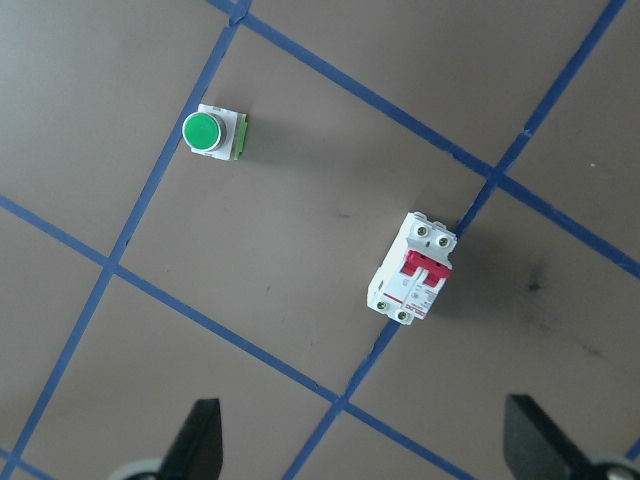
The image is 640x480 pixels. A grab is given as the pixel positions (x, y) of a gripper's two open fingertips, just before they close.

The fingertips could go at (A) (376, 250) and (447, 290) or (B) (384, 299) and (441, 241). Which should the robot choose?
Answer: A

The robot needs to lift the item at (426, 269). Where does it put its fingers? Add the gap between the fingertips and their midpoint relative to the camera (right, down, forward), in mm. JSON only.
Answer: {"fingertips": [[378, 253], [447, 287]], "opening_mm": 60, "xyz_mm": [69, 26, 364]}

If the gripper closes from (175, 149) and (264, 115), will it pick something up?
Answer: Yes

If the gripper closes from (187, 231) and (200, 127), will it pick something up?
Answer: No

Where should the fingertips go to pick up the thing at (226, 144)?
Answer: [[179, 131], [257, 131]]

